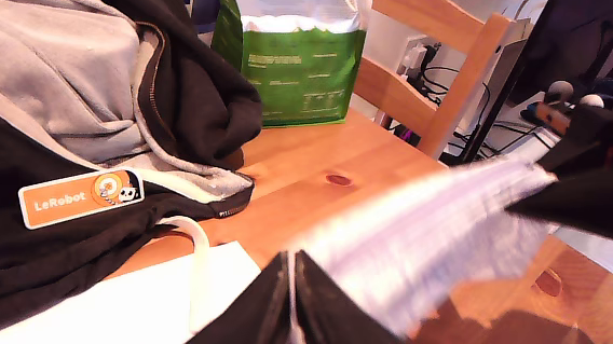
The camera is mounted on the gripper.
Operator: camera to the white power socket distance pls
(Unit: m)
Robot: 1.438
